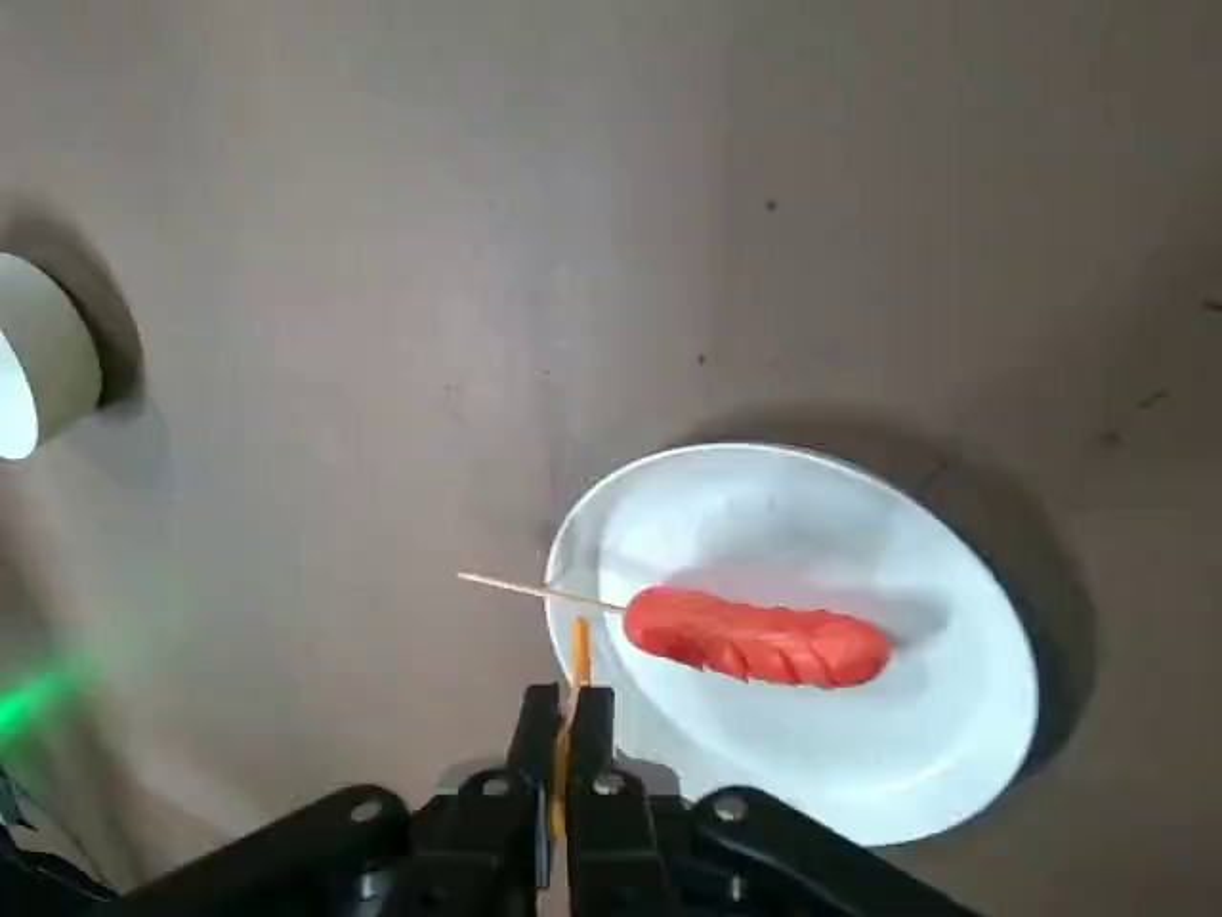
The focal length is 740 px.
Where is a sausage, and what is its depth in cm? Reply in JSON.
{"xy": [778, 644], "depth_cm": 26.2}
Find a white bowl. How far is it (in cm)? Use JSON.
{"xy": [892, 759], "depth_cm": 28.9}
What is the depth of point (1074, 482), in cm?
22.1
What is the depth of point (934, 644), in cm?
25.8
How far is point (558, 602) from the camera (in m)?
0.316
